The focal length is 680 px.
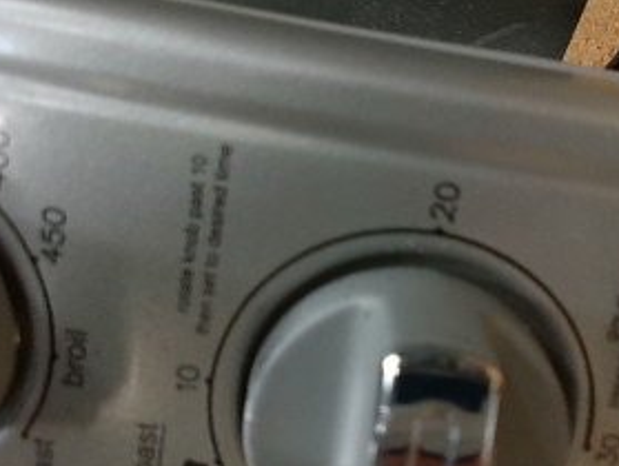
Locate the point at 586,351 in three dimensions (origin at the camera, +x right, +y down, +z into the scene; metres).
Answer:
(0.030, 0.013, 0.074)

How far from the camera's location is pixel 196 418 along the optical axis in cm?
7.9

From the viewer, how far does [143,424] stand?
0.079 meters

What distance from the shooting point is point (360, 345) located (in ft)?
0.222

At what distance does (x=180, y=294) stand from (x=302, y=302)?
0.044 ft

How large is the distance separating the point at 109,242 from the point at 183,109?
0.017 m

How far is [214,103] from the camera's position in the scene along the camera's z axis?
69 millimetres

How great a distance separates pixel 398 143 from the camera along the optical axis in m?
0.069

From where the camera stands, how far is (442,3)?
1.026 ft

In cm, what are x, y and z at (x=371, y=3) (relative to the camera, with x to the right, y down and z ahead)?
(2.9, -10.7, 31.4)

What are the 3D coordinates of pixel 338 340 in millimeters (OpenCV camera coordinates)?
(3, 11, 70)

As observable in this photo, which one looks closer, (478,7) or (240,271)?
(240,271)

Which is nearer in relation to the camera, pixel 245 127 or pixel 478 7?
pixel 245 127

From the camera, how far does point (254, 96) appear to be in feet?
0.224

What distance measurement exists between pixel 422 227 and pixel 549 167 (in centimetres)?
1.4

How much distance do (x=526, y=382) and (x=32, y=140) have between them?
0.057m

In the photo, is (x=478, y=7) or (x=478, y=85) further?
(x=478, y=7)

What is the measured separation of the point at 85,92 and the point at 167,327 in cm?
2.6

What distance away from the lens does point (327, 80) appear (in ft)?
0.222

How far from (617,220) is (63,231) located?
0.058 m

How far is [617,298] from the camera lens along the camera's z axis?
72mm
